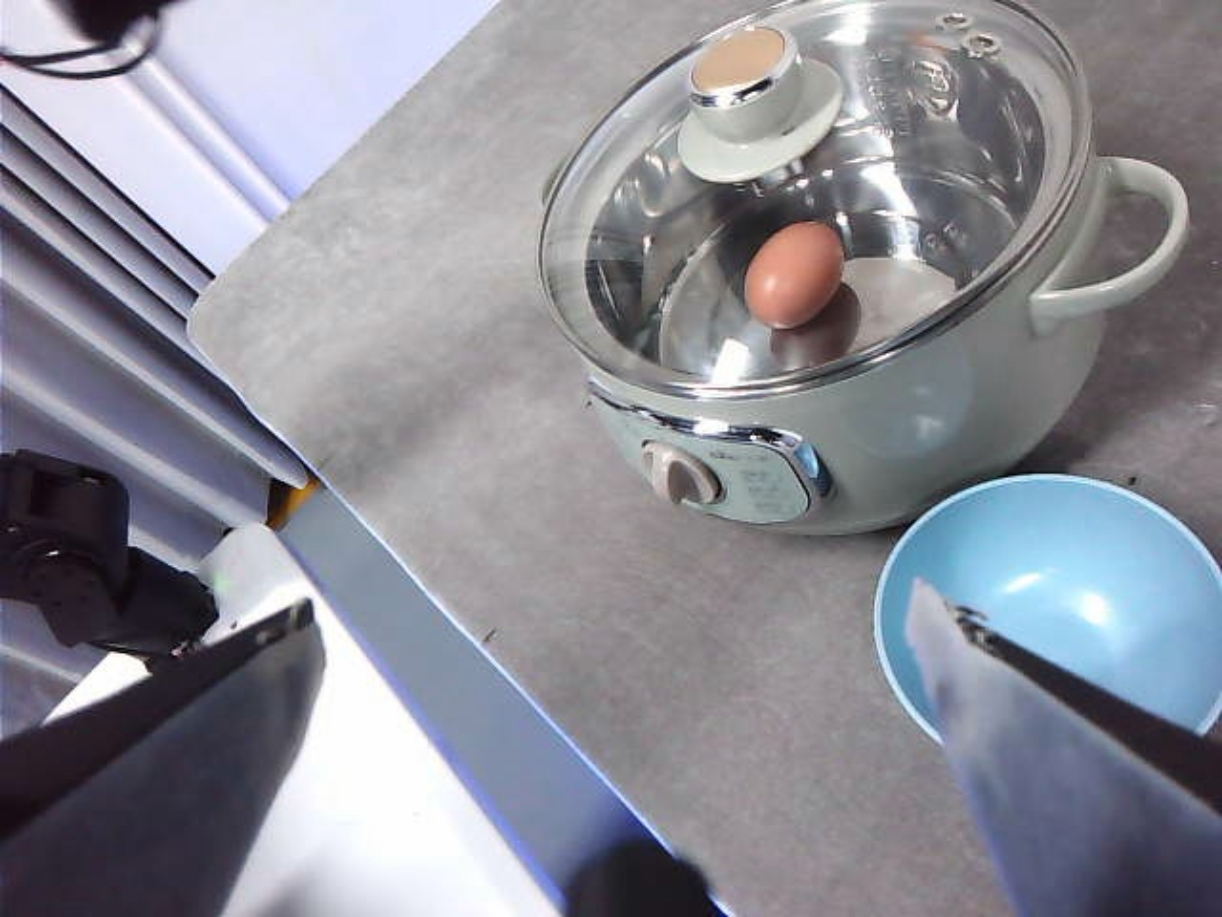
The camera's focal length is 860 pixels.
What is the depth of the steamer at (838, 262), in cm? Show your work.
Real size ≈ 23.7 cm
Edge pixels: (614, 437), (1081, 74)
Size in the image = √((1081 − 614)² + (437 − 74)²) = 591 px
Depth = focal length × real size / size in the image = 860 × 23.7 / 591 = 34.5 cm
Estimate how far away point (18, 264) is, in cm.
133.7
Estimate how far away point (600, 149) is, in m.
0.449
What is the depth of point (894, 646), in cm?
35.5
